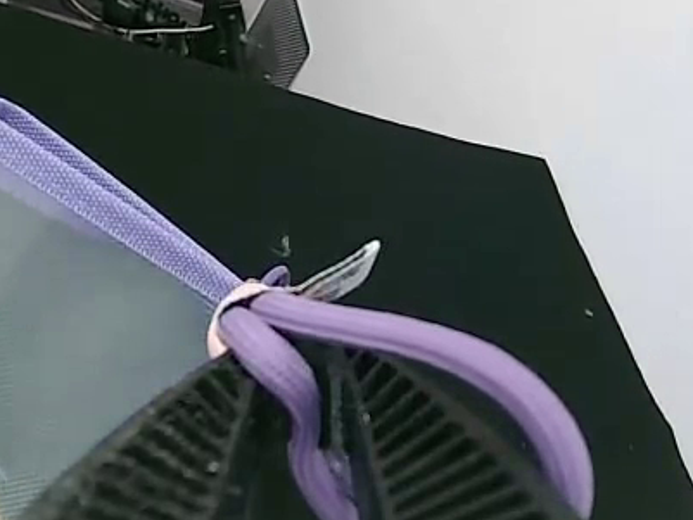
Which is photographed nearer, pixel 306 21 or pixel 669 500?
pixel 669 500

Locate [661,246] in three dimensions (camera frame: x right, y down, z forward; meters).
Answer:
(0.257, -0.011, 0.636)

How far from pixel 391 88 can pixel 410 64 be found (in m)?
0.05

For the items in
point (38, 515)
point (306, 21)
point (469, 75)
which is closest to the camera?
point (38, 515)

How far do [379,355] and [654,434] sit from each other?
1.705 ft

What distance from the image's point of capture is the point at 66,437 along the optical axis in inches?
13.87

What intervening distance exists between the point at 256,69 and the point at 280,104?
972 millimetres

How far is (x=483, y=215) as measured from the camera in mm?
648

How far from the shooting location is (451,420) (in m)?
0.11

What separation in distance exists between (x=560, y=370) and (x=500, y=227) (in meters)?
0.13

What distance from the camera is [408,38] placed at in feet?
3.45

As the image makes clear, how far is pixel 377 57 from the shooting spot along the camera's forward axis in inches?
44.33

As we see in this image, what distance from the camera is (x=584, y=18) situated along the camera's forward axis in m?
0.75

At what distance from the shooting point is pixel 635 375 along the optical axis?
24.11 inches

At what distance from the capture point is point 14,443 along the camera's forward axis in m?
0.35

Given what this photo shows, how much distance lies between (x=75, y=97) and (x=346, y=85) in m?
0.73

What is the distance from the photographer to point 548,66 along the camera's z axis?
0.79 meters

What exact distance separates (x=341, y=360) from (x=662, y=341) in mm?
559

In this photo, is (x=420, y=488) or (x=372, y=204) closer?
(x=420, y=488)

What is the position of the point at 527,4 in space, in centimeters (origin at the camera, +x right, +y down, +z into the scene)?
(19.8, -27.9, 83.4)

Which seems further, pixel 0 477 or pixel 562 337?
pixel 562 337

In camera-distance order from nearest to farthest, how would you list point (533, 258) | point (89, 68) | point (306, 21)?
point (89, 68)
point (533, 258)
point (306, 21)

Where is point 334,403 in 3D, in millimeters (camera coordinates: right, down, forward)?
(-2, 22, 121)
